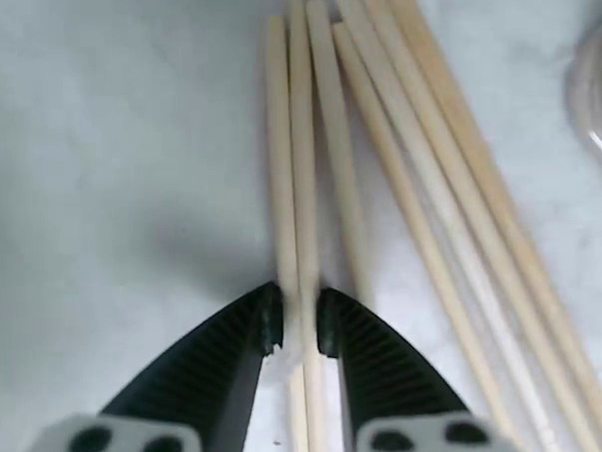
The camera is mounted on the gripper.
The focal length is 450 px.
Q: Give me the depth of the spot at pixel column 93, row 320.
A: 5.5 inches
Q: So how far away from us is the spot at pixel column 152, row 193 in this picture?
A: 5.2 inches
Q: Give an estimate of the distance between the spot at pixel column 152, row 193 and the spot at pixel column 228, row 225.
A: 0.9 inches
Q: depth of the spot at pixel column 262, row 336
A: 4.6 inches
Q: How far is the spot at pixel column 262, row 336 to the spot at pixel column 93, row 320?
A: 2.3 inches
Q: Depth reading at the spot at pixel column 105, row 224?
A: 5.2 inches
